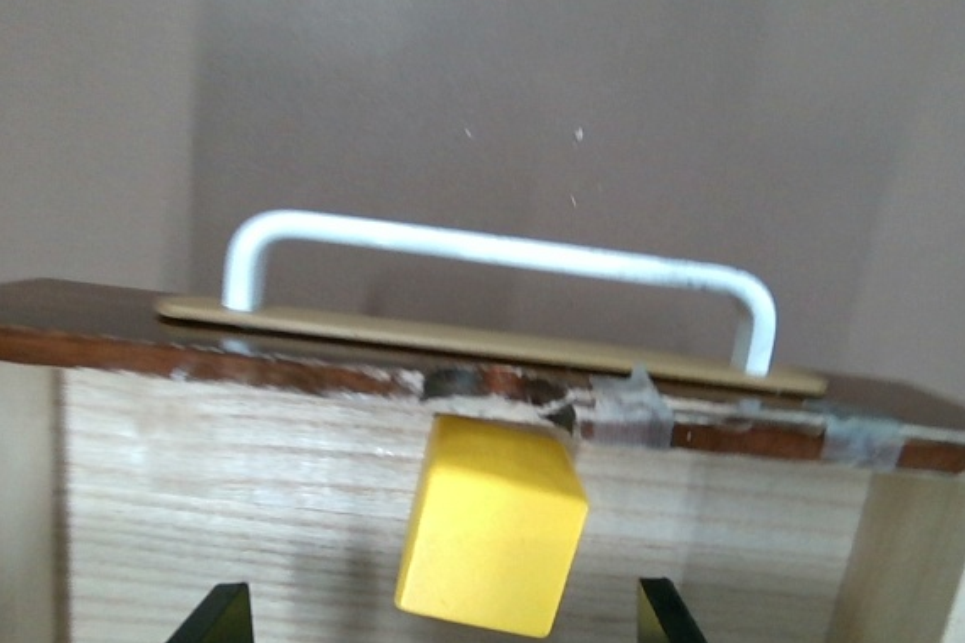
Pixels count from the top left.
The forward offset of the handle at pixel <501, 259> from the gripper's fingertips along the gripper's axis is 3.5 centimeters.
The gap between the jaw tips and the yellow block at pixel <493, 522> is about 2.5 centimeters.
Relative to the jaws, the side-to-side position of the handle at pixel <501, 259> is 1.5 centimeters to the right.
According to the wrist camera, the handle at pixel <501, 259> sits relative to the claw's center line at 8.4 centimeters up.
